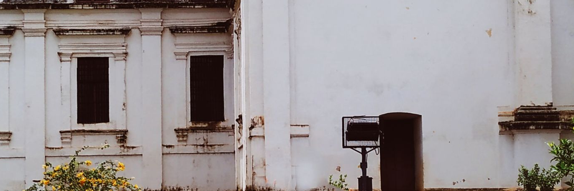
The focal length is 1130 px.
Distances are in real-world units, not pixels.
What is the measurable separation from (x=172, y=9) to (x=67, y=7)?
282 cm

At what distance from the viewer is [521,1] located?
2383 cm

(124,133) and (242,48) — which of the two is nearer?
(242,48)

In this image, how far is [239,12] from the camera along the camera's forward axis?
2726cm

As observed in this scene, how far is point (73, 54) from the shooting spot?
100 feet

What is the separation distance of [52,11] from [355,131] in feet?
44.7

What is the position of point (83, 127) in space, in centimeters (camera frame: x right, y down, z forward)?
(-550, 86, 3043)

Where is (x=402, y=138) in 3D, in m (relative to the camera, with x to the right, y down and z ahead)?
(2.51, 0.93, 24.89)

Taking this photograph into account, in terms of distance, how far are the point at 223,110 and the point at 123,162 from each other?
9.96 feet

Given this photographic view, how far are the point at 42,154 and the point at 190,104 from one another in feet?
13.7

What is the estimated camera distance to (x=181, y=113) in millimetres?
30645

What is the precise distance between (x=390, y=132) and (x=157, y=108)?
7987 millimetres

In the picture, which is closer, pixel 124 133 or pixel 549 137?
pixel 549 137

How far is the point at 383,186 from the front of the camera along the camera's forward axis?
2473cm

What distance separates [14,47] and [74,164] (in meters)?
8.44

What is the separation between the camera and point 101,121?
30590 millimetres

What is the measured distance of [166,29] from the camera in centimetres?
3064

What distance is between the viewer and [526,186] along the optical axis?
22121 millimetres

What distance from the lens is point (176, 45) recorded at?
101 feet

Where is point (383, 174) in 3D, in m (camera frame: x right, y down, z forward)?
(2.11, 1.73, 24.97)

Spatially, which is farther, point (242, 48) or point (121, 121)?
point (121, 121)
